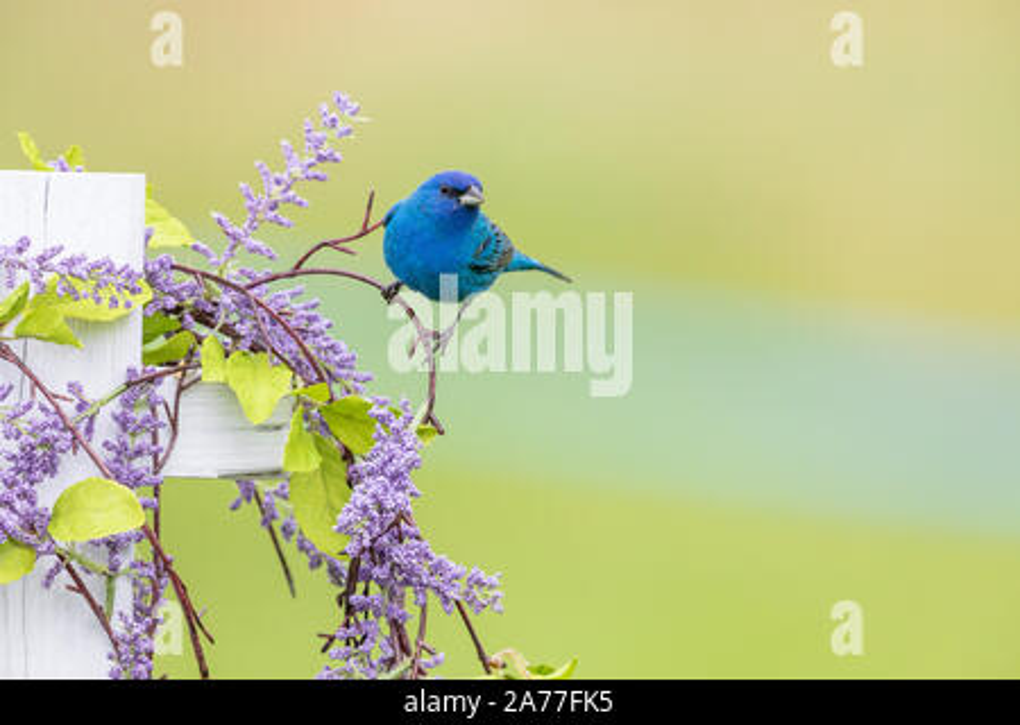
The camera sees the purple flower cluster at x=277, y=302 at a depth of 938 mm.
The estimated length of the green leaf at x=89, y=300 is 57 mm.
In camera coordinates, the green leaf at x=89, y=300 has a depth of 881 mm.
